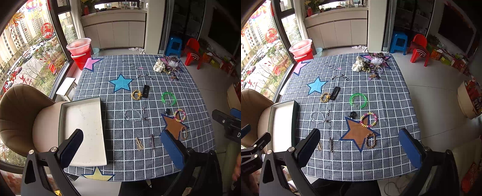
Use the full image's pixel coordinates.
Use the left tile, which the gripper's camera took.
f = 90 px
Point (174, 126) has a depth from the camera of 36 centimetres.
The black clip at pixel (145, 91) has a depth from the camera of 45 centimetres.
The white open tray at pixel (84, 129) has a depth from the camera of 37 centimetres.
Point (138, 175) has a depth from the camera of 27 centimetres.
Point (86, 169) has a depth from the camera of 28 centimetres.
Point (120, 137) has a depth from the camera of 35 centimetres.
